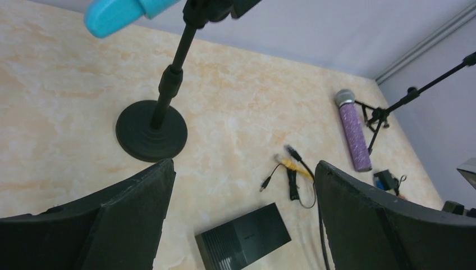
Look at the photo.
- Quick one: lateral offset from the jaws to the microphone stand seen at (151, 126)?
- 141 millimetres to the left, approximately.
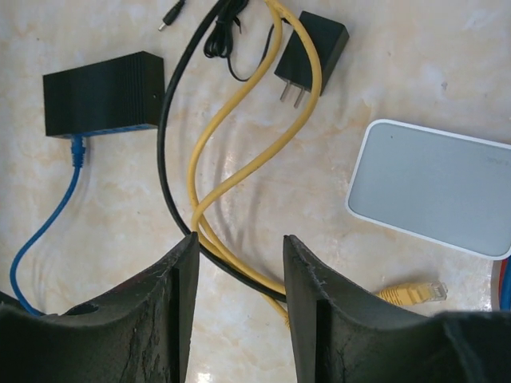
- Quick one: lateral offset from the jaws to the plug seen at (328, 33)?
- 59 millimetres to the right, approximately.
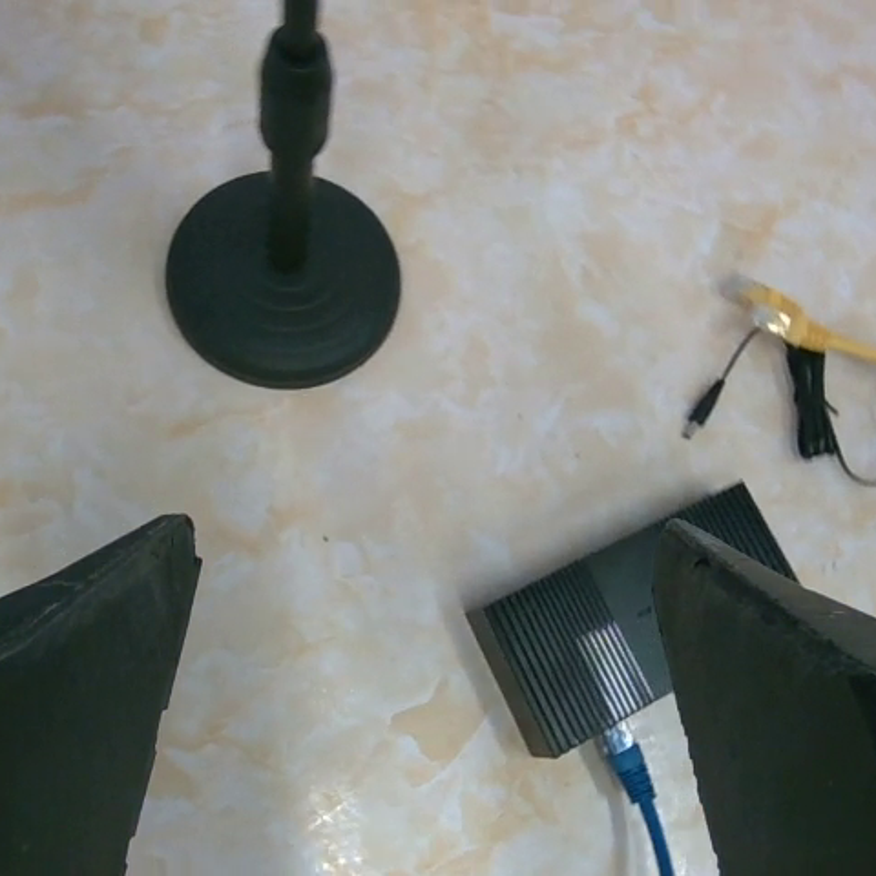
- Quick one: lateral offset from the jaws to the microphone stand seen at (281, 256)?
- 59 millimetres to the left, approximately.
